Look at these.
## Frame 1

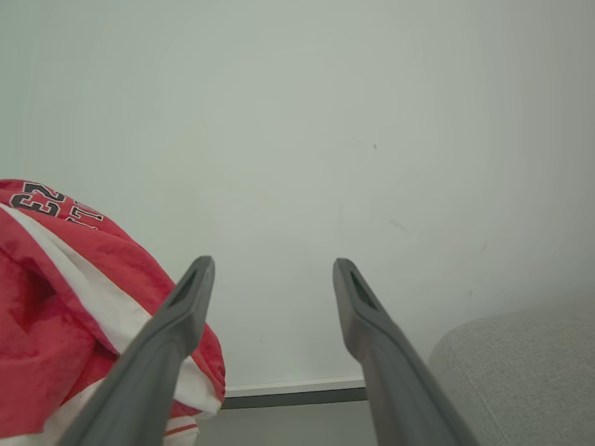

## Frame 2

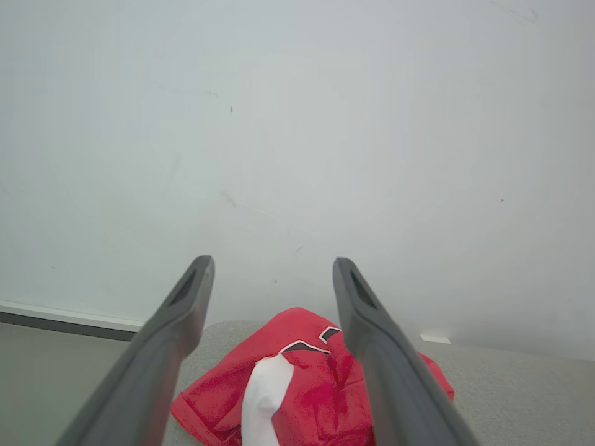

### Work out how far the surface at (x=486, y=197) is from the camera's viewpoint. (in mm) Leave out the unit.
492

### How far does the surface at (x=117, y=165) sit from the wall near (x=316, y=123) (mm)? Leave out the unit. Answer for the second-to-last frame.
458

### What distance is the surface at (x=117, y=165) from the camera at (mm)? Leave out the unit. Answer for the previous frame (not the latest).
678

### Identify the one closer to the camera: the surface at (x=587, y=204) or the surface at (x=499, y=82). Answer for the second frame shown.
surface at (x=499, y=82)

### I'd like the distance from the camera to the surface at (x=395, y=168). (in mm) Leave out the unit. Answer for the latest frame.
477

